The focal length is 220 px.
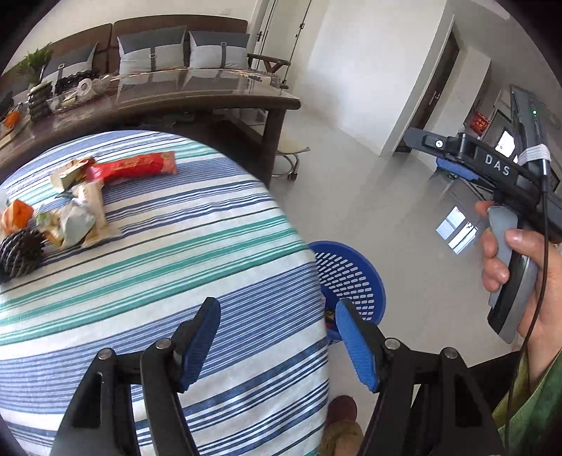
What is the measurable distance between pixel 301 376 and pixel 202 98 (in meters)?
0.577

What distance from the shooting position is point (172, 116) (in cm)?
72.4

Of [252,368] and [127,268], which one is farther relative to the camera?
[127,268]

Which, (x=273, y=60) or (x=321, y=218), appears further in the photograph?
(x=273, y=60)

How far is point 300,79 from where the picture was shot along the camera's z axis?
2188 millimetres

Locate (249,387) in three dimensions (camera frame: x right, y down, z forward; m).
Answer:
(-0.019, 0.104, 0.128)

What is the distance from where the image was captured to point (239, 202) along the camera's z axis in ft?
0.819

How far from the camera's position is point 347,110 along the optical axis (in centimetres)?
196.3

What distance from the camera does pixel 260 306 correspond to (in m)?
0.174

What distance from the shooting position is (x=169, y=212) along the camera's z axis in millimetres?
214

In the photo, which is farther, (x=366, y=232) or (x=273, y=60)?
(x=273, y=60)

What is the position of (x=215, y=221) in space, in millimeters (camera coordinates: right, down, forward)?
(-66, -22, 222)

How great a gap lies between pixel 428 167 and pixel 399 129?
128.3cm

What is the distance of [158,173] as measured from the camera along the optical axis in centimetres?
23.4

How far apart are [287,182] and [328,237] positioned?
38.9cm

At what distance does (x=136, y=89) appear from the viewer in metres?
0.440

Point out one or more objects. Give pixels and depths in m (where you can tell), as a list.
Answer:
- orange scrap [16,216]
- striped cloth [197,267]: 0.182 m
- red wrapper [137,168]: 0.212 m

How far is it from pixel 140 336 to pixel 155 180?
197 mm
